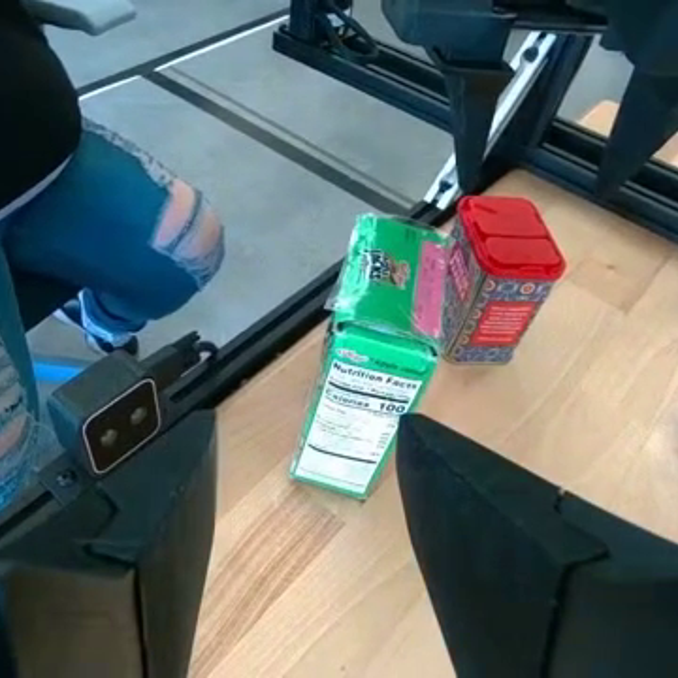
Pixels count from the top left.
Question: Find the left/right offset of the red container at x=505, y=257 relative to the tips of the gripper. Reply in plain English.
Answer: Maybe 12.3 centimeters to the right.

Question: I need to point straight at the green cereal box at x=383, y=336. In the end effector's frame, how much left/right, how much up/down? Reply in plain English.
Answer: It's 3.7 centimeters to the right and 2.5 centimeters down.

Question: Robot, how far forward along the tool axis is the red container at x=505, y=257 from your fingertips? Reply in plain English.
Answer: 22.6 centimeters in the pointing direction.

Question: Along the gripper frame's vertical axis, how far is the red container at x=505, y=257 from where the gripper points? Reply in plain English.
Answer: The up/down move of the end effector in its own frame that lines it up with the red container at x=505, y=257 is 2.0 centimeters down.

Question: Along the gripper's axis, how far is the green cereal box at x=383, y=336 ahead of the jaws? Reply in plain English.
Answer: Close to 11.8 centimeters.

